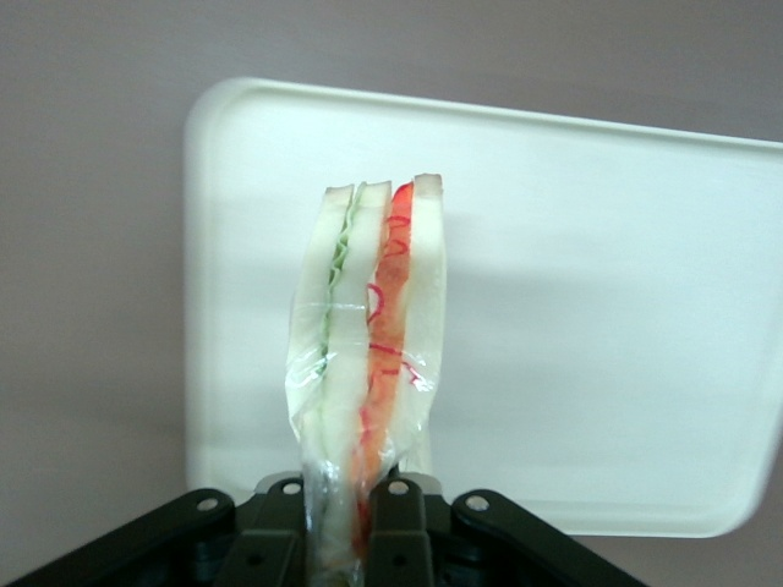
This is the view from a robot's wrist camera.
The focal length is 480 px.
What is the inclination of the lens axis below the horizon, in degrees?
Around 76°.
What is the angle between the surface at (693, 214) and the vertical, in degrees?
Around 90°.
